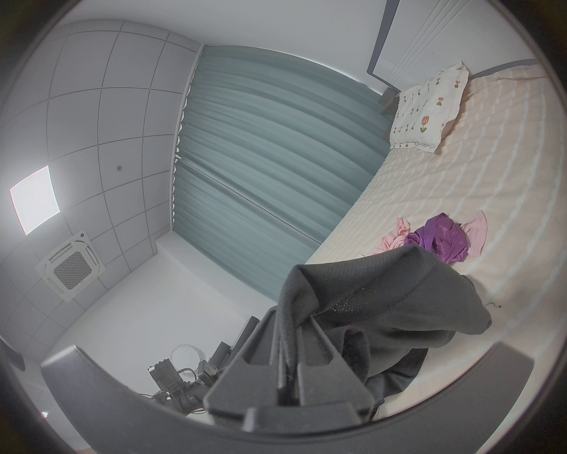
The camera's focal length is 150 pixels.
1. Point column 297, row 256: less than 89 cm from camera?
no
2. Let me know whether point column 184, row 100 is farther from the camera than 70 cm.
yes
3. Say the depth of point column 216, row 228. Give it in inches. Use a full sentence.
Relative to the camera, point column 216, row 228 sits at a depth of 93.3 in.
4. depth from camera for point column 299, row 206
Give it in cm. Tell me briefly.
Point column 299, row 206 is at a depth of 176.5 cm.
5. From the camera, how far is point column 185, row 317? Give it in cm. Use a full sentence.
From where the picture was taken, point column 185, row 317 is about 211.4 cm away.
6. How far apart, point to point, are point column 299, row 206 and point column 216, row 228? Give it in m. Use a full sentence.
The segment joining point column 299, row 206 and point column 216, row 228 has a length of 1.424 m.
